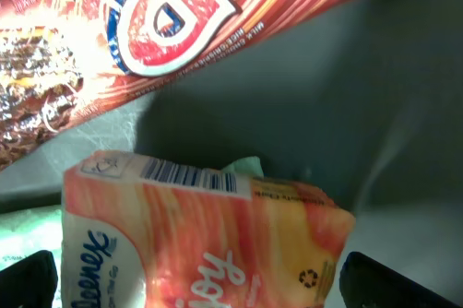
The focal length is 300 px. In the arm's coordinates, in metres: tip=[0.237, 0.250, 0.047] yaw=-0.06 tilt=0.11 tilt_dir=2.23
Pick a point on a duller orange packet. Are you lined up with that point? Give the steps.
Duller orange packet: pixel (203, 248)
Where the gripper would land: (193, 268)
Gap right in the image ≈ 0.004 m
Gap up in the image ≈ 0.019 m
Image right, in the arm's axes = (cos(yaw), sin(yaw)) = (cos(-0.06), sin(-0.06)) = (0.998, -0.060)
Image up, in the arm's axes = (-sin(yaw), cos(yaw)) = (0.060, 0.998)
Move = gap right × image right + gap up × image up = 0.004 × (0.998, -0.060) + 0.019 × (0.060, 0.998) = (0.005, 0.019) m
Target = tip + move = (0.237, 0.250) + (0.005, 0.019) = (0.242, 0.269) m
Length of the move = √(0.005² + 0.019²) = 0.01965 m
Lined up (within 0.02 m)? 0.01965 < 0.02, so yes
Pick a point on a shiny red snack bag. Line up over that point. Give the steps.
Shiny red snack bag: pixel (49, 59)
Where the gripper would land: (193, 268)
Gap right in the image ≈ -0.043 m
Gap up in the image ≈ 0.063 m
Image right, in the arm's axes = (cos(yaw), sin(yaw)) = (cos(-0.06), sin(-0.06)) = (0.998, -0.060)
Image up, in the arm's axes = (-sin(yaw), cos(yaw)) = (0.060, 0.998)
Move = gap right × image right + gap up × image up = -0.043 × (0.998, -0.060) + 0.063 × (0.060, 0.998) = (-0.039, 0.065) m
Target = tip + move = (0.237, 0.250) + (-0.039, 0.065) = (0.198, 0.315) m
Length of the move = √((-0.039)² + 0.065²) = 0.076 m
Lined up before the move (within 0.02 m)? 0.076 ≥ 0.02, so no
